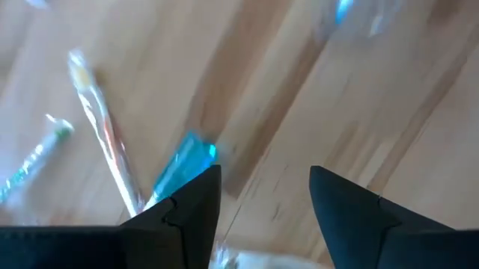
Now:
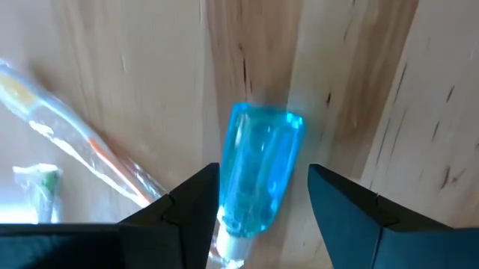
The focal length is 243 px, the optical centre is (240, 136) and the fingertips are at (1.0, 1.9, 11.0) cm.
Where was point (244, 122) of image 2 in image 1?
[190, 144]
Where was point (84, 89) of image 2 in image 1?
[119, 93]
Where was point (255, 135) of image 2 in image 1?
[192, 152]
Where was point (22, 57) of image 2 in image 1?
[95, 61]
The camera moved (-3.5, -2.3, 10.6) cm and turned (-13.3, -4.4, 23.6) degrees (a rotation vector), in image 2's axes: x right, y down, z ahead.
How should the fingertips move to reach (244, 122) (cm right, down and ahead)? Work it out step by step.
In image 1: (190, 144)
Lens distortion: small
Without the rotation = (190, 144) rotated by (13.3, 4.4, -23.6) degrees = (204, 105)
Shift in x = 204 - 244 = -40 px
Pixels from centre = 204 - 240 = -36 px
Depth = (focal length * move right - pixels from centre * move ahead) / shift = (243 * (-3.5) - (-36) * 10.6) / (-40) = (-850.5 - (-381.6)) / (-40) = -468.9 / (-40) = 11.7 cm
Right of the camera = (x - centre x) * depth / focal length = (244 - 240) * 11.7 / 243 = 0.2 cm
Down from the camera = (y - centre y) * depth / focal length = (122 - 136) * 11.7 / 243 = -0.7 cm
From the fingertips = (right, down, depth) - fingertips = (0.2, -0.7, 11.7) - (1.0, 1.9, 11.0) = (-0.8, -2.6, 0.7) cm
Would the fingertips close on that exact spot? no
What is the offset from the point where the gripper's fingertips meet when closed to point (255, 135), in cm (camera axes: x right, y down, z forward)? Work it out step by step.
In image 1: (192, 152)
Lens distortion: small
Without the rotation = (192, 152) rotated by (13.3, 4.4, -23.6) degrees = (209, 111)
Shift in x = 209 - 255 = -46 px
Pixels from centre = 209 - 240 = -31 px
Depth = (focal length * move right - pixels from centre * move ahead) / shift = (243 * (-3.5) - (-31) * 10.6) / (-46) = (-850.5 - (-328.6)) / (-46) = -521.9 / (-46) = 11.3 cm
Right of the camera = (x - centre x) * depth / focal length = (255 - 240) * 11.3 / 243 = 0.7 cm
Down from the camera = (y - centre y) * depth / focal length = (135 - 136) * 11.3 / 243 = 0.0 cm
From the fingertips = (right, down, depth) - fingertips = (0.7, 0.0, 11.3) - (1.0, 1.9, 11.0) = (-0.3, -1.9, 0.3) cm
Would the fingertips close on that exact spot? maybe
